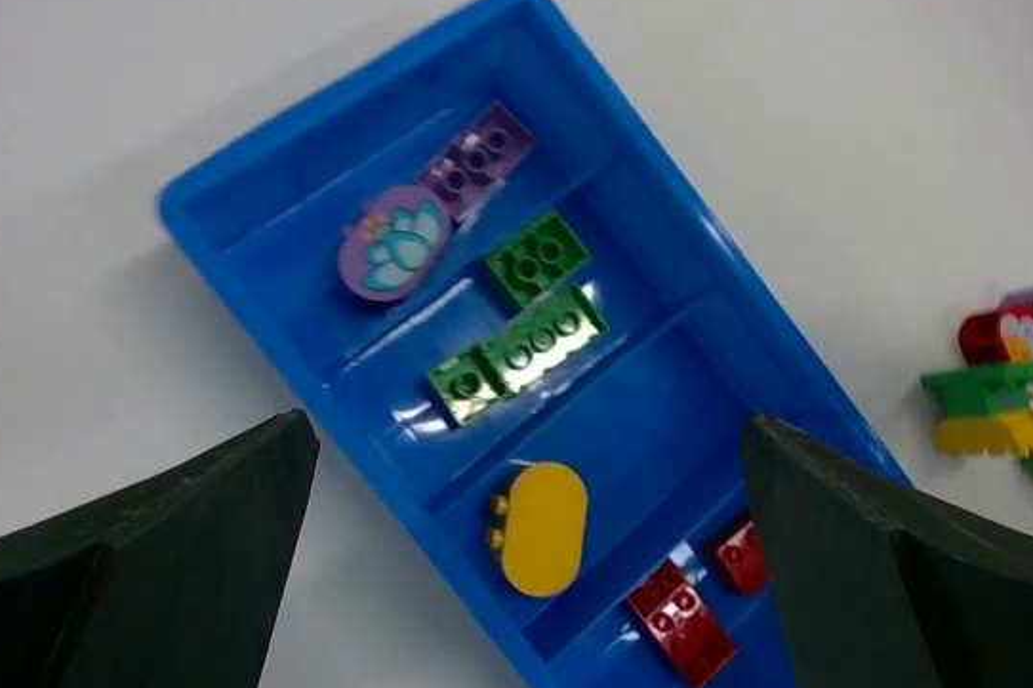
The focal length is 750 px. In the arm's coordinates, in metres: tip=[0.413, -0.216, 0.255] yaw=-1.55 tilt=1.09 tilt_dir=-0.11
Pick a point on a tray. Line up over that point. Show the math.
Tray: at (704, 395)
Where the gripper would land: (426, 470)
Offset right in the image ~ 0.156 m
Offset up in the image ~ 0.042 m
Image right, in the arm's axes = (cos(yaw), sin(yaw)) = (cos(-1.55), sin(-1.55)) = (0.021, -1.000)
Image up, in the arm's axes = (-sin(yaw), cos(yaw)) = (1.000, 0.021)
Move = offset right * image right + offset up * image up = 0.156 * (0.021, -1.000) + 0.042 * (1.000, 0.021) = (0.045, -0.155) m
Goal = tip + move = (0.413, -0.216) + (0.045, -0.155) = (0.458, -0.371) m
Length of the move = sqrt(0.045**2 + (-0.155)**2) = 0.161 m
Lined up to begin with (within 0.02 m)? 0.161 >= 0.02, so no
